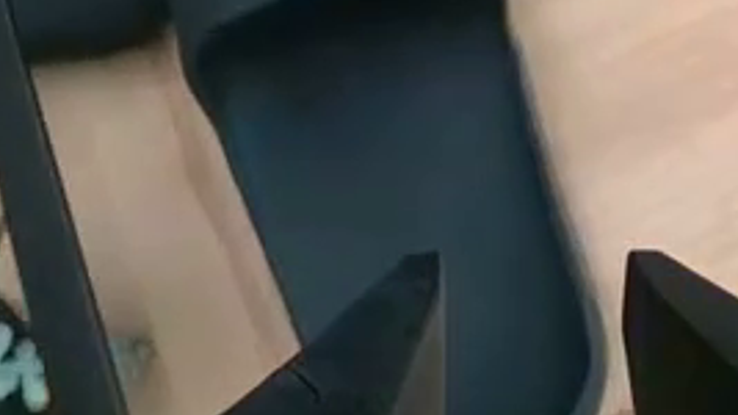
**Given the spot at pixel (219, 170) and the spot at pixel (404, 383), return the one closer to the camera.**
Going with the spot at pixel (404, 383).

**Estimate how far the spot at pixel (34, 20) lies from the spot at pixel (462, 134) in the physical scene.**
Around 22.7 centimetres.

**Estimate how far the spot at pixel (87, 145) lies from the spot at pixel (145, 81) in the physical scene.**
Straight line: 3.6 centimetres.

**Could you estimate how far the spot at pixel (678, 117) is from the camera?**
The depth is 25.3 centimetres.

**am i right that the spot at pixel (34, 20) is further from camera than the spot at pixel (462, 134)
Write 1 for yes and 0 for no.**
1

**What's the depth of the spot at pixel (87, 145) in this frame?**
Roughly 38.9 centimetres from the viewpoint.

